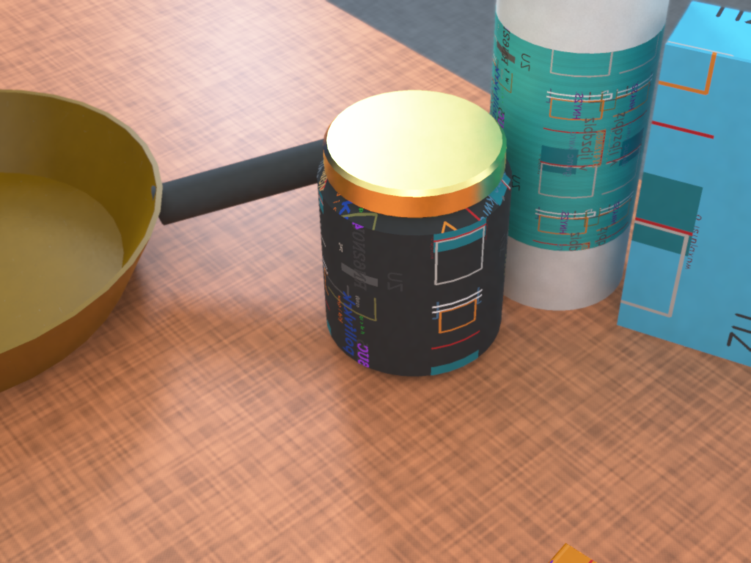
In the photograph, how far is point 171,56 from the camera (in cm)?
77.7

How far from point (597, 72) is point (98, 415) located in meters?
0.277

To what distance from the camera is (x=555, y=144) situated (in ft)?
1.677

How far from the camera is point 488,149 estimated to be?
49.0 cm

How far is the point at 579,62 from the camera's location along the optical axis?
482 mm

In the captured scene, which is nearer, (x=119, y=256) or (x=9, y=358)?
(x=9, y=358)

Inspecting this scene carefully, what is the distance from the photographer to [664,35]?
2355 mm

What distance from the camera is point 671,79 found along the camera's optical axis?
47.0 centimetres

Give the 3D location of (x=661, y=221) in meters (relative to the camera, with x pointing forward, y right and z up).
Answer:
(0.516, 0.132, 0.028)

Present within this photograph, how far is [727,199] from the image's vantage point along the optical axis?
0.493 m

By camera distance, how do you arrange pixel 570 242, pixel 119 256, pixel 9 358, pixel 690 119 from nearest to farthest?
pixel 690 119, pixel 9 358, pixel 570 242, pixel 119 256

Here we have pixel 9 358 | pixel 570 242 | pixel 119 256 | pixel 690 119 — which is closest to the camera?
pixel 690 119

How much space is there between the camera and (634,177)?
54.1 centimetres

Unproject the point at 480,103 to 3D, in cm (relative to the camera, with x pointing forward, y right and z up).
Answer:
(72.5, 6.7, 11.5)

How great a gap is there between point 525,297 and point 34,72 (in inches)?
15.43

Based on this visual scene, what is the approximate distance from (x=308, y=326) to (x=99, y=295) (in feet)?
0.352

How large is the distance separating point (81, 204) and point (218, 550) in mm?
257

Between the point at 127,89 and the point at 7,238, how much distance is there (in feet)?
0.540

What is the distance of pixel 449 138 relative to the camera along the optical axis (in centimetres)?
49.7

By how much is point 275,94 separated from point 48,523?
349mm

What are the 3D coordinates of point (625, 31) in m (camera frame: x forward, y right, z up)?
(0.474, 0.105, 0.106)

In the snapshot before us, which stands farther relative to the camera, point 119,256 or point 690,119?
point 119,256

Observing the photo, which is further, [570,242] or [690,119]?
[570,242]
